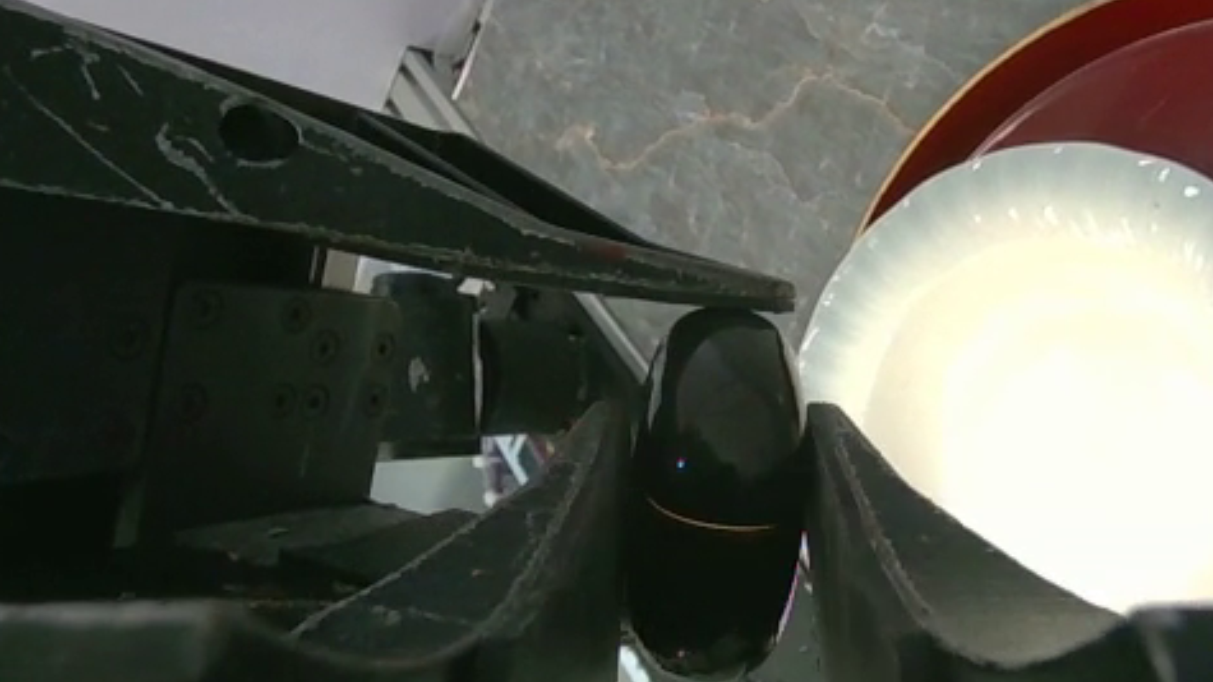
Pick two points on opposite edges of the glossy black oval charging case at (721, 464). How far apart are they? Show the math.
Physical size ≈ 4.9 cm
Opposite edges: (695, 677), (740, 312)
Apparent size = √((740 - 695)² + (677 - 312)²) = 368 px
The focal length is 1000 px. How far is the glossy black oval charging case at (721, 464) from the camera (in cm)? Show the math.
Depth = focal length · physical size / apparent size = 1000 · 4.9 / 368 = 13.3 cm
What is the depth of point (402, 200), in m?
0.14
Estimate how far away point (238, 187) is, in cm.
12.6
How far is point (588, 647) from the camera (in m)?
0.09
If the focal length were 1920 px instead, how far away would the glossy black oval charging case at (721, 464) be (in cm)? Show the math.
Depth = focal length · physical size / apparent size = 1920 · 4.9 / 368 = 25.6 cm
